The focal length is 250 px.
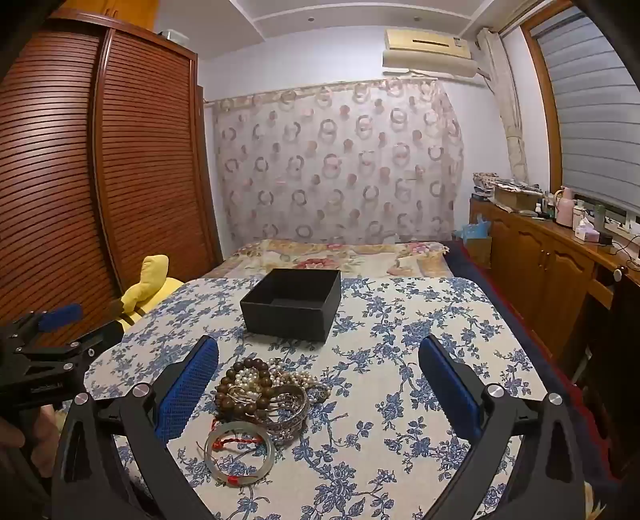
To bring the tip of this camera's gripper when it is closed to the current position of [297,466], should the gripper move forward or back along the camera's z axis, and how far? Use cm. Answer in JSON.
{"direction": "forward", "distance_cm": 4.2}

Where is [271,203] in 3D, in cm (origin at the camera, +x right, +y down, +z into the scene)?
(-45.3, -63.6, 225.4)

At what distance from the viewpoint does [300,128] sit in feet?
6.41

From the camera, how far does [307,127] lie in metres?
1.95

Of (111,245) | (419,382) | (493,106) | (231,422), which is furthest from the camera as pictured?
(493,106)

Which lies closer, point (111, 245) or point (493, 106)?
point (111, 245)

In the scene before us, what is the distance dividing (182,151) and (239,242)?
1.40 meters

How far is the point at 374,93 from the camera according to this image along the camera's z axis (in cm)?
173.0

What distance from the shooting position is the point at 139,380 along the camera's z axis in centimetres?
26.2

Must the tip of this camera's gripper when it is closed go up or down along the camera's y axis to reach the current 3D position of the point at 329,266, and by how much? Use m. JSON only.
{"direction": "up", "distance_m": 0.057}

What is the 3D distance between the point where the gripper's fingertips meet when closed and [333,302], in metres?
0.26

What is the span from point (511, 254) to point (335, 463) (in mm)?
1770

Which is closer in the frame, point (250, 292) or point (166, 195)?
point (250, 292)

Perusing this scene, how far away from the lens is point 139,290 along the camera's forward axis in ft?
1.98

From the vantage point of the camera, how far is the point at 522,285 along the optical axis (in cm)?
119.4

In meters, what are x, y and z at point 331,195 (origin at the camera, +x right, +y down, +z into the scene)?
(0.110, -0.673, 2.157)

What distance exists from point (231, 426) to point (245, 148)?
2.37 metres

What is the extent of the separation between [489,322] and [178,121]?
1.55m

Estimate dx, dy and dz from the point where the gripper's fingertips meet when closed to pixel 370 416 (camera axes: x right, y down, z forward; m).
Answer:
(0.053, 0.115, 0.091)

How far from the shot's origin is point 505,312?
2.409 ft

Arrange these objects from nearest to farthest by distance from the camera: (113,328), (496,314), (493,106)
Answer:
1. (113,328)
2. (496,314)
3. (493,106)

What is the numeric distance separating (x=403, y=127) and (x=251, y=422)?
2283mm

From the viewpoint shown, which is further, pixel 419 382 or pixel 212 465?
pixel 419 382

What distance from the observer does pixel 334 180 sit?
2103mm

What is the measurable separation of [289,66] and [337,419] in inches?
101.41

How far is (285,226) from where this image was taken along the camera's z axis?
2.33 metres

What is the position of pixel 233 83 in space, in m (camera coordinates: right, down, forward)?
(-0.851, -1.857, 1.831)
